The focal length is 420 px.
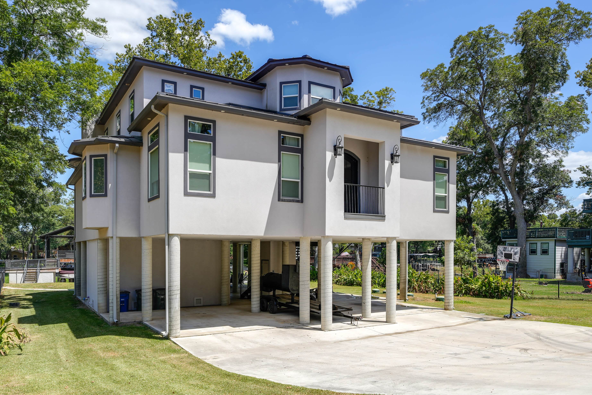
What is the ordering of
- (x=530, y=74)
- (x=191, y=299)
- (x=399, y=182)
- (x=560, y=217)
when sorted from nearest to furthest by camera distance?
(x=399, y=182)
(x=191, y=299)
(x=530, y=74)
(x=560, y=217)

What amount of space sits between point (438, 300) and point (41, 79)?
21.4m

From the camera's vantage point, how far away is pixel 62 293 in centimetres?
2402

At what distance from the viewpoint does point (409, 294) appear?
2233cm

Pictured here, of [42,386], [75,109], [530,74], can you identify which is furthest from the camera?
[530,74]

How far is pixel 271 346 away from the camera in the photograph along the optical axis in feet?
35.1

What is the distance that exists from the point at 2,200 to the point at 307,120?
13975 mm

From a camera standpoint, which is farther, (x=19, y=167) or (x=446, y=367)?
(x=19, y=167)

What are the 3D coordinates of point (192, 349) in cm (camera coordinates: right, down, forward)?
(-253, 371, 1015)

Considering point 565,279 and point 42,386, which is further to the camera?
point 565,279

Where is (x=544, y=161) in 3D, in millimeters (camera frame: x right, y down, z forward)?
(23600, -3391, 39500)

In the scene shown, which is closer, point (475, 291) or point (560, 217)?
point (475, 291)

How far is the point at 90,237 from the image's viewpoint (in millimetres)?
17266

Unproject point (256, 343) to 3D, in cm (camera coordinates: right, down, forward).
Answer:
(-104, 387, 1102)

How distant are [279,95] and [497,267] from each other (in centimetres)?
2132

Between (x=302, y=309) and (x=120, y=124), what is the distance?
11.0 meters

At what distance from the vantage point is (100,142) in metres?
13.9

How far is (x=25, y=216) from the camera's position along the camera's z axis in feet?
121

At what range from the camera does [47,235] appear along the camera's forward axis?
106ft

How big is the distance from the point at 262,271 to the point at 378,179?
10625 millimetres

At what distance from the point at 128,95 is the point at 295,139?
312 inches

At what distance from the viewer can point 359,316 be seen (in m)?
14.5

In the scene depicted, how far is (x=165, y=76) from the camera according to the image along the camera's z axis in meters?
15.7
